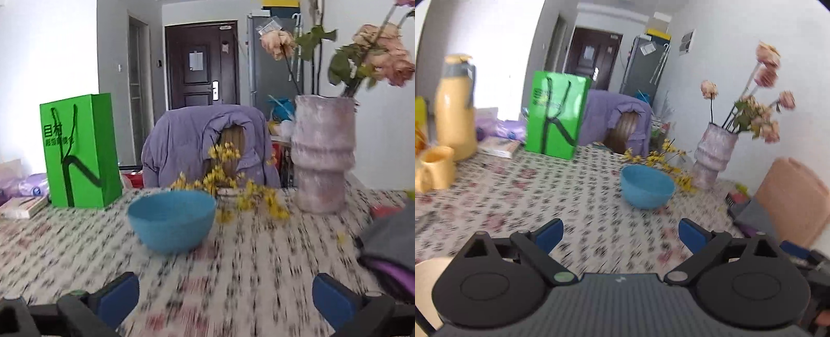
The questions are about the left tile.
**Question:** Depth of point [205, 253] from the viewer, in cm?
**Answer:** 48.8 centimetres

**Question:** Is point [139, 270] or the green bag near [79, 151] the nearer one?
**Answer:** point [139, 270]

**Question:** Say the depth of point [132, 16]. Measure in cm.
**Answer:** 363.0 centimetres

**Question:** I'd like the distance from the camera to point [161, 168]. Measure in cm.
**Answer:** 137.9 centimetres

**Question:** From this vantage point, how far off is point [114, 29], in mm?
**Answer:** 3153 millimetres

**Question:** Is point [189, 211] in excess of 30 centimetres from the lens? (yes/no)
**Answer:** yes

